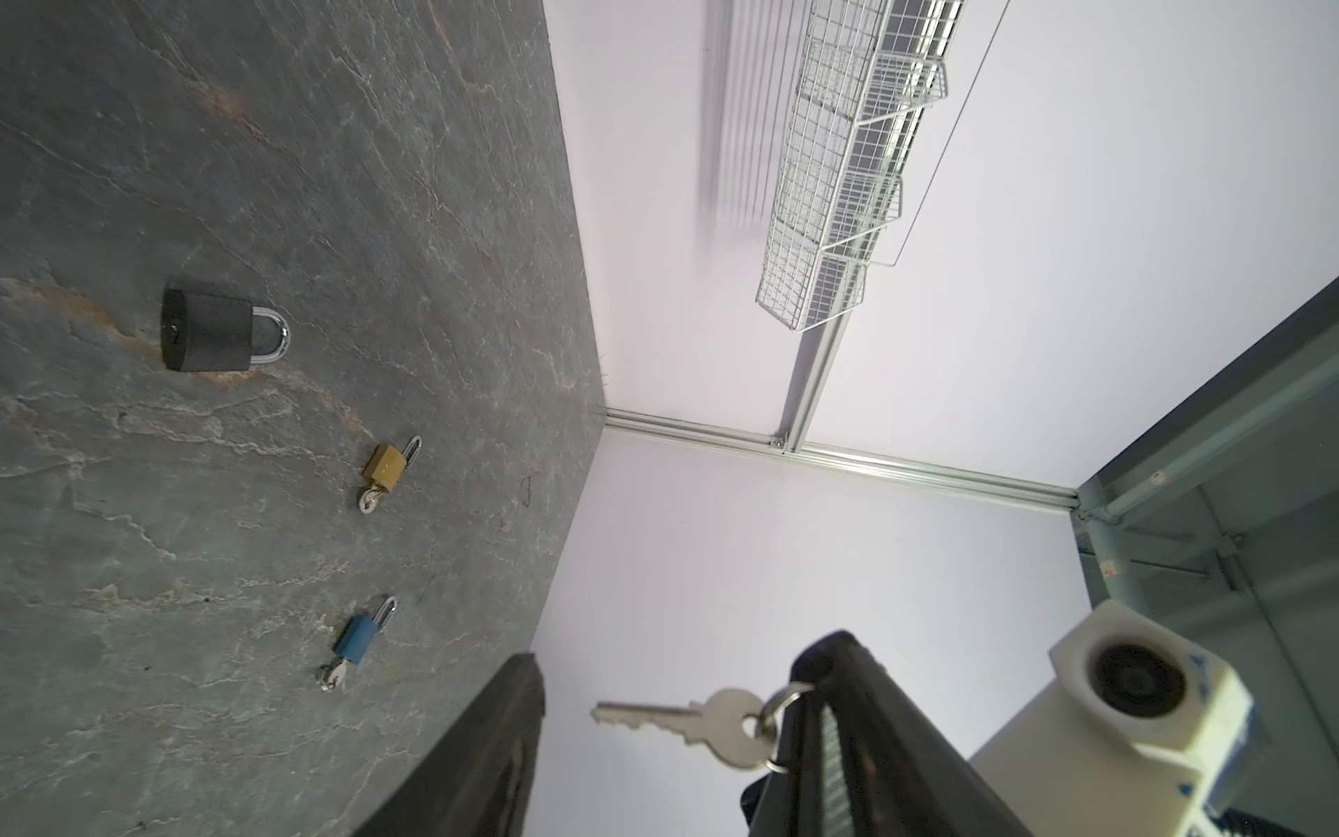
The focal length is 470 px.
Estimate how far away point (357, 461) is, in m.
0.315
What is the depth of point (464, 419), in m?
0.435
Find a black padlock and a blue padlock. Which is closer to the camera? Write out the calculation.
Black padlock: at (206, 323), depth ≈ 20.2 cm
Blue padlock: at (365, 626), depth ≈ 33.1 cm
Comparison: 20.2 < 33.1
Closer: black padlock
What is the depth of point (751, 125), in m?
0.560
